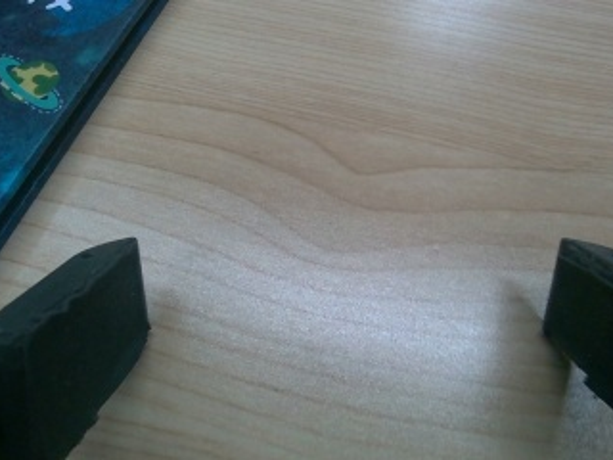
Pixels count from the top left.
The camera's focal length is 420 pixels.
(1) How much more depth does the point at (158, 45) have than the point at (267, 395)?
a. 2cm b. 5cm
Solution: b
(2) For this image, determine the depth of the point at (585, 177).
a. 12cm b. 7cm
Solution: a
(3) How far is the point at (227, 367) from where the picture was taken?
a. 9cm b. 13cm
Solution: a
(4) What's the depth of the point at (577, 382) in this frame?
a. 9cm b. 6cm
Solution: a
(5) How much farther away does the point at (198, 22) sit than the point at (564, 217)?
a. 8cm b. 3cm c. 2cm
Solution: b
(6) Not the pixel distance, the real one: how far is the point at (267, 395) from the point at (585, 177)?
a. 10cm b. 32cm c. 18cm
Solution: a
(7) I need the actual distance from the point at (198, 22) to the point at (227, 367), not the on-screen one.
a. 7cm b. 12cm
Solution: b
